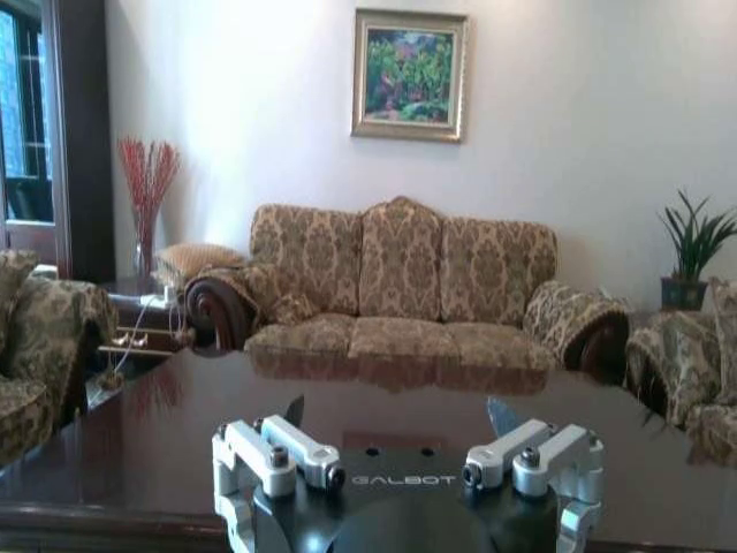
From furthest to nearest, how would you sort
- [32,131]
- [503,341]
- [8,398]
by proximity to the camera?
[32,131], [503,341], [8,398]

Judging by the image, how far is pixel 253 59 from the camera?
2.71 meters

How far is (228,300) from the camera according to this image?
1.95 m

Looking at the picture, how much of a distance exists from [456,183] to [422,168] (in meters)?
0.27

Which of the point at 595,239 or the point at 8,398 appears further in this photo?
the point at 595,239

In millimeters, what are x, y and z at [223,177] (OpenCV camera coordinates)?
(-1111, -597, 2795)

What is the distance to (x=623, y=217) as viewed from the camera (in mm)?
2705

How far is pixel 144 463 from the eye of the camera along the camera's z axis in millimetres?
853

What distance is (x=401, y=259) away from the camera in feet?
8.13

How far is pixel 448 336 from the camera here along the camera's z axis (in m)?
2.12

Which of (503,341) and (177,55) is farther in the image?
(177,55)

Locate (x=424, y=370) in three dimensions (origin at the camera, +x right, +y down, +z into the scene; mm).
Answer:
(202, 251, 1456)

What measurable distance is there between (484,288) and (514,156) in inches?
32.62

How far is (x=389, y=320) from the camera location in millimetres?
2313

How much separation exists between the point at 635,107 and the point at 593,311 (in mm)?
1524

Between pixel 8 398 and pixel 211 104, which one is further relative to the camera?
pixel 211 104

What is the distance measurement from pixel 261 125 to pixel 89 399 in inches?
68.61

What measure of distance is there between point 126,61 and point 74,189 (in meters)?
0.82

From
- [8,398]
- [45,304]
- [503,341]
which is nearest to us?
[8,398]

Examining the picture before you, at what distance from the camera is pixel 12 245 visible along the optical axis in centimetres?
245.6

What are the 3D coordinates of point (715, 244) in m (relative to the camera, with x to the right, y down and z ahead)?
(2.218, -0.192, 2.402)

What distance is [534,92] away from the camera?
2662mm

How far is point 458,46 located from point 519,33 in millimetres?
437
